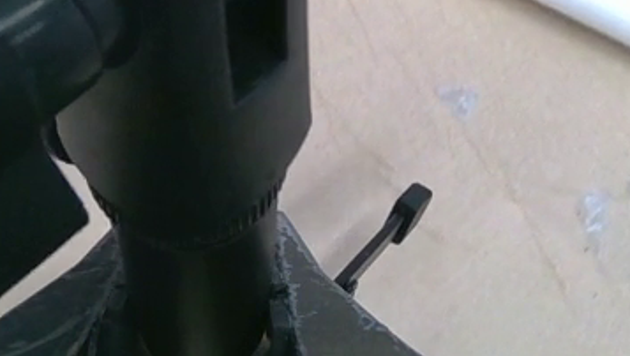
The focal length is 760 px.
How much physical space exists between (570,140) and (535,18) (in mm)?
61

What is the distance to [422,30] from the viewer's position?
0.332 metres

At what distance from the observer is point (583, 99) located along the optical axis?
339 mm

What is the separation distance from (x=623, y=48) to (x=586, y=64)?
0.024 metres

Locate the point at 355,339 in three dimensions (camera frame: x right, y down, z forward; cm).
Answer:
(0.4, 1.7, 8.6)

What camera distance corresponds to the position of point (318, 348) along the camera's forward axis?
0.271ft

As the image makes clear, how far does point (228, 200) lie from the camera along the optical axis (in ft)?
0.274

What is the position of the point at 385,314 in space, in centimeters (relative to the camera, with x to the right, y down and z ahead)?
(2.4, 4.8, 28.2)

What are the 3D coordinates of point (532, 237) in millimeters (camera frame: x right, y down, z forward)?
(84, 22, 308)

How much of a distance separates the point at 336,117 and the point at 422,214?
1.99 inches

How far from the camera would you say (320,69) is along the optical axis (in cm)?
31.2

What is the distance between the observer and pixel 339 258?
0.936 feet

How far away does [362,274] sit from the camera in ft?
0.930

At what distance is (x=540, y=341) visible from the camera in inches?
11.55

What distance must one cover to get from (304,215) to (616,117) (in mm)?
151

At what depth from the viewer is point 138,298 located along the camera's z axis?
0.310 ft

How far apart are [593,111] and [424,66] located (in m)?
0.077

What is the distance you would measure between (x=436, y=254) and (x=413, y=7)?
4.38 inches
